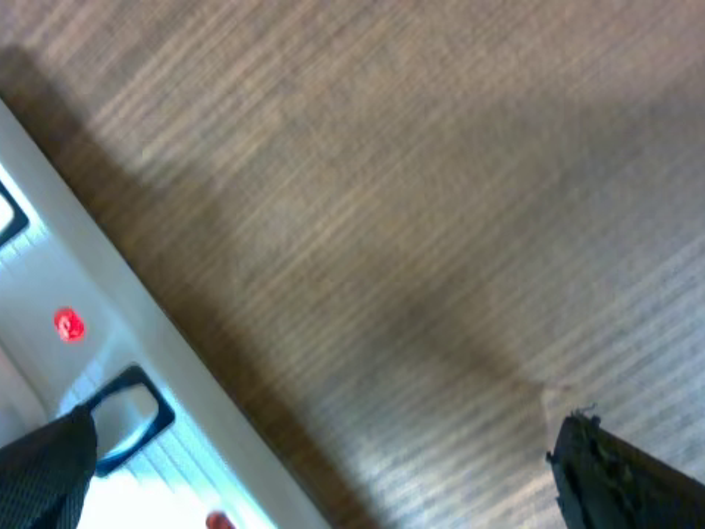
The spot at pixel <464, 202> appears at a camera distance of 10.7 centimeters.
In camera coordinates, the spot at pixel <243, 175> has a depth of 11.4 centimeters.
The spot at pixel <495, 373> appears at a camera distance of 10.8 centimeters.
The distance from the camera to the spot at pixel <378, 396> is 11.2 centimeters.
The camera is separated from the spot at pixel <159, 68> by 11.6 centimeters.
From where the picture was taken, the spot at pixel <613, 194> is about 10.2 centimeters away.
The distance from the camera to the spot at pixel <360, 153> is 11.0 centimeters.
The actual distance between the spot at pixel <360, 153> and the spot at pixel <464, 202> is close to 2.6 centimeters.
